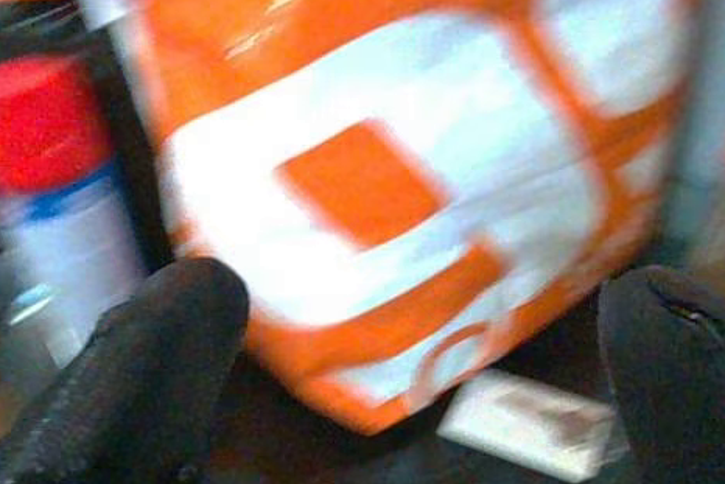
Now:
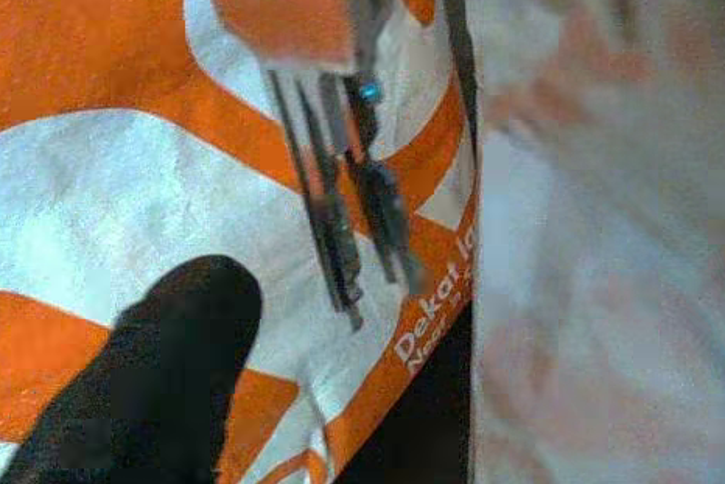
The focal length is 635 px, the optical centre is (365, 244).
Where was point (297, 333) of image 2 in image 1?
[516, 230]
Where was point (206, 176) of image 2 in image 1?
[510, 87]
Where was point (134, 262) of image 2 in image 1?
[451, 131]
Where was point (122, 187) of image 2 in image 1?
[465, 76]
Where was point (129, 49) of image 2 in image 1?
out of view
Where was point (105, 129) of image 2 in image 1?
[471, 33]
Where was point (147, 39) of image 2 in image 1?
out of view
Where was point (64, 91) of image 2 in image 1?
out of view
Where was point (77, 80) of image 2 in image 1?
out of view
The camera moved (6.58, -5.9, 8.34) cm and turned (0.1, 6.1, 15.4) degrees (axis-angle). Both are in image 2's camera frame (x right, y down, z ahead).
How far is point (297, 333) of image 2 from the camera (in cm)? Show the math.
Match in image 1: (516, 230)
Lens distortion: small
With the camera's turn undone = (516, 230) rotated by (-0.1, -6.1, -15.4) degrees = (438, 201)
Shift in x = 438 - 297 = 141 px
Pixels from centre = 438 - 365 = 73 px
Depth = (focal length × move right - pixels from centre × move ahead) / shift = (635 × 6.58 - 73 × 8.34) / 141 = (4178.3 - 608.82) / 141 = 3569.48 / 141 = 25.3 cm
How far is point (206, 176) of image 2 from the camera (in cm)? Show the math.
Match in image 1: (510, 87)
Lens distortion: small
With the camera's turn undone = (510, 87) rotated by (-0.1, -6.1, -15.4) degrees = (395, 67)
Shift in x = 395 - 206 = 189 px
Pixels from centre = 395 - 365 = 30 px
Depth = (focal length × move right - pixels from centre × move ahead) / shift = (635 × 6.58 - 30 × 8.34) / 189 = (4178.3 - 250.2) / 189 = 3928.1 / 189 = 20.8 cm
